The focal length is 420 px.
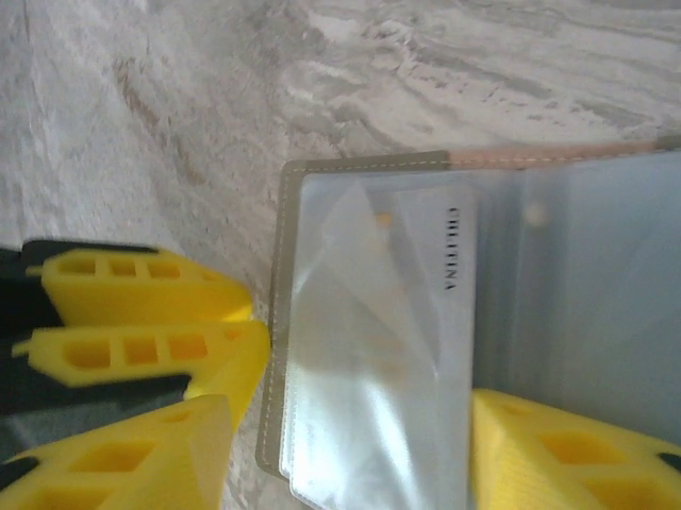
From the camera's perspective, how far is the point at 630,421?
0.083 metres

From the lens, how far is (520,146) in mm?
100

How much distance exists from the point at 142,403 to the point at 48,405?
0.018 meters

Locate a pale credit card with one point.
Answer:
(431, 288)

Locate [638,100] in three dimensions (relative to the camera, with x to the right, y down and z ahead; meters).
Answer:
(0.062, -0.032, 0.085)

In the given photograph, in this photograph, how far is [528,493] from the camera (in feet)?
0.213

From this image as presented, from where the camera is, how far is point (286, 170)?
148 millimetres

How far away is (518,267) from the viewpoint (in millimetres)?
98

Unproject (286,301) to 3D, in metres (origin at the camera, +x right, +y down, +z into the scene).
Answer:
(-0.019, 0.016, 0.145)

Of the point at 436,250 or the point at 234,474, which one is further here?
the point at 234,474

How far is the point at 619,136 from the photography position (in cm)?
8.7

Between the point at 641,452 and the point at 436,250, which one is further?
the point at 436,250

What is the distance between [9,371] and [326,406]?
0.075 m

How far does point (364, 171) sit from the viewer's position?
5.01 inches

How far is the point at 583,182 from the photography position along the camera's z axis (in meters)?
0.091

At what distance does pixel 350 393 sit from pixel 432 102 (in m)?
0.083

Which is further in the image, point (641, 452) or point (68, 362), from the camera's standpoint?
point (68, 362)

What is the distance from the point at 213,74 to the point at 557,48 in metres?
0.138
